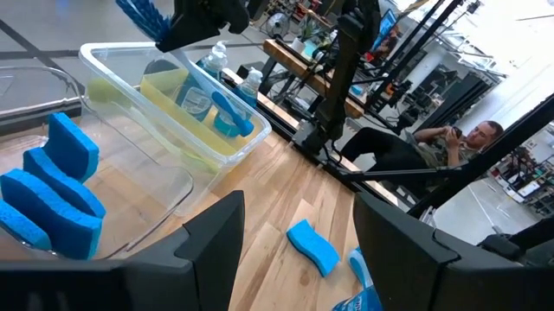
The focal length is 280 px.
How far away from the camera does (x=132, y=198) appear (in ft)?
1.360

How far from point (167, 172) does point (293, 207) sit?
1.022ft

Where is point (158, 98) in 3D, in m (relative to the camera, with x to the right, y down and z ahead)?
(-0.229, -0.115, 0.534)

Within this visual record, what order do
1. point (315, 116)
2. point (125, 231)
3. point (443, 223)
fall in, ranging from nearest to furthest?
point (125, 231) < point (315, 116) < point (443, 223)

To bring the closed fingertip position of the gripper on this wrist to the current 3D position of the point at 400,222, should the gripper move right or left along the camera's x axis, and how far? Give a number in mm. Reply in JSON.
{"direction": "right", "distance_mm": 24}

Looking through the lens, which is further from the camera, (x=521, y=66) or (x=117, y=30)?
(x=521, y=66)

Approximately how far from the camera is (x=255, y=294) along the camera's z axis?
411mm

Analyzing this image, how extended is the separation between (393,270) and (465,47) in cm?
553.7

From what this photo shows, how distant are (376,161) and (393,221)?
2546 millimetres

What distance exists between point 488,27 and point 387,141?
3.488m

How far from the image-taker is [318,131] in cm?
82.4

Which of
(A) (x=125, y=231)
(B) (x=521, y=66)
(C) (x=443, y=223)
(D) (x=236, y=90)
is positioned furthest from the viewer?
(B) (x=521, y=66)

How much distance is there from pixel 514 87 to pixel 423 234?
5563 mm

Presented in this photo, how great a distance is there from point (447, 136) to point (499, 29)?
329.0cm

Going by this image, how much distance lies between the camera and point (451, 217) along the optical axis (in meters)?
3.506

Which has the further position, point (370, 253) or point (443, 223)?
point (443, 223)

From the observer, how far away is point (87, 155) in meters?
0.306

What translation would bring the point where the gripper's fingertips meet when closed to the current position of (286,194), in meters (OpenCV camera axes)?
(0.008, 0.065, 0.533)

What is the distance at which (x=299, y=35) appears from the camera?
6.837ft

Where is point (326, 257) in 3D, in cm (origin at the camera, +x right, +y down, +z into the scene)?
(9.1, 18.9, 53.0)

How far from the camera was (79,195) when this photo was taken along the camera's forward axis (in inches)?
11.54

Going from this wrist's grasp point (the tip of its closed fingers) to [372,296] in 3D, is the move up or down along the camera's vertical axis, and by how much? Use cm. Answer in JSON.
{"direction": "down", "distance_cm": 17.5}

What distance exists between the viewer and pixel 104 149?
0.423 m

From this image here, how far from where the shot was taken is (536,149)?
15.133 feet

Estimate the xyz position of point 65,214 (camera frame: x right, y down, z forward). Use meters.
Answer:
(-0.215, 0.057, 0.279)

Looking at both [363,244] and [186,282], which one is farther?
[363,244]

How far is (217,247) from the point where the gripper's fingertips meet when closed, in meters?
0.047
